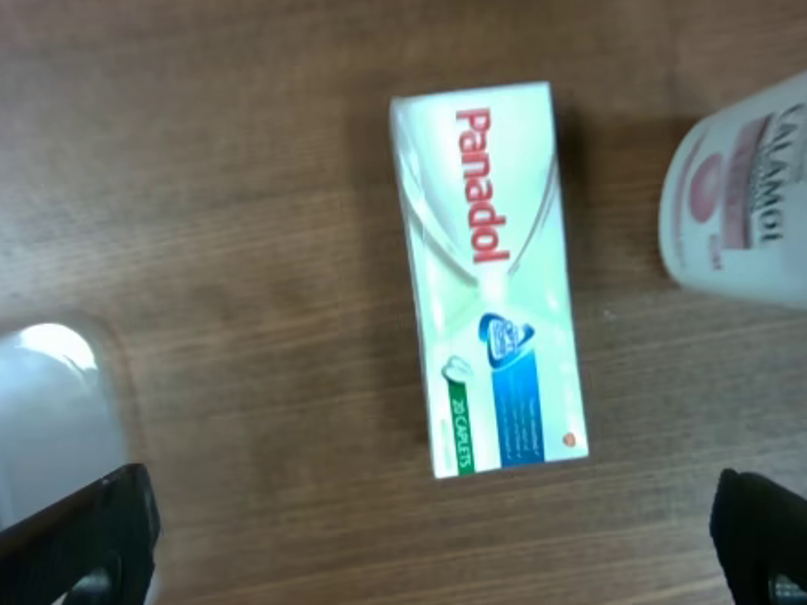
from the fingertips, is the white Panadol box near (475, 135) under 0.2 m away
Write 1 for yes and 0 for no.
1

